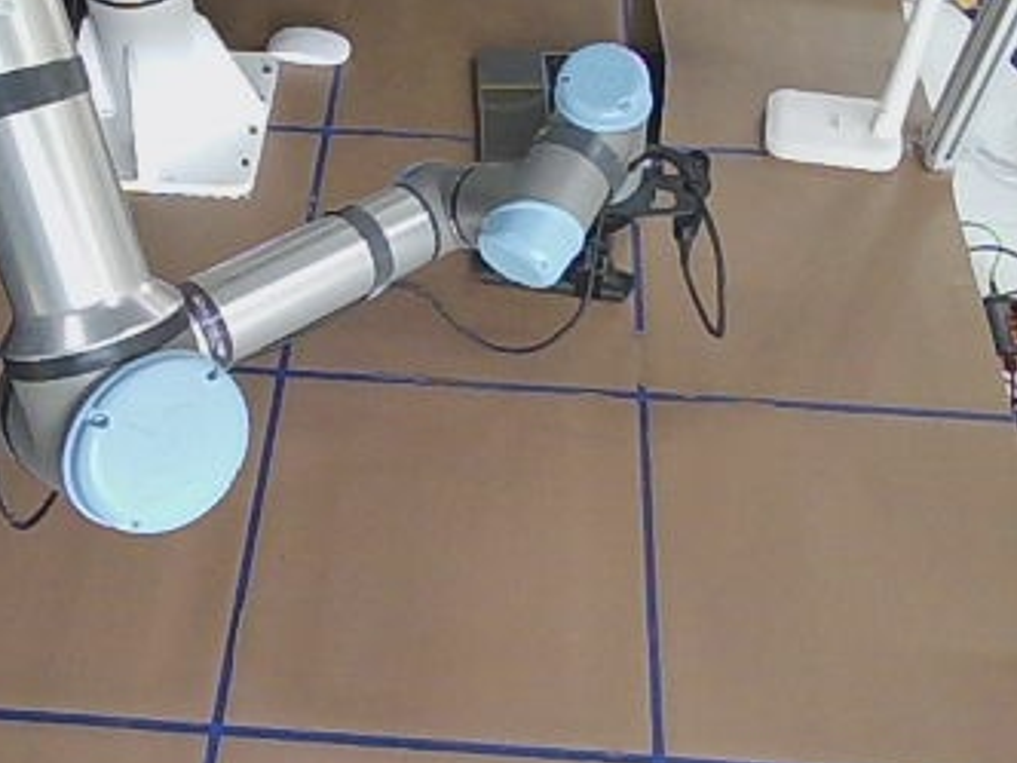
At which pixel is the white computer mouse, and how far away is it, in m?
(301, 44), 1.553 m
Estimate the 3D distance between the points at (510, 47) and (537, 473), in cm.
69.5
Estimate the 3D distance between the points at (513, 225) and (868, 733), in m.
0.567
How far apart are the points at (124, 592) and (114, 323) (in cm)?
50.9
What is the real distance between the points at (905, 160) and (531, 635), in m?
0.822
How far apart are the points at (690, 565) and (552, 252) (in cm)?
39.6
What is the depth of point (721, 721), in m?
1.030
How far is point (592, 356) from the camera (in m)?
1.269
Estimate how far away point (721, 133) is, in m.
1.489
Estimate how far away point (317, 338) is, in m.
1.282
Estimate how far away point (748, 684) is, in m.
1.050
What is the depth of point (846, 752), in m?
1.014
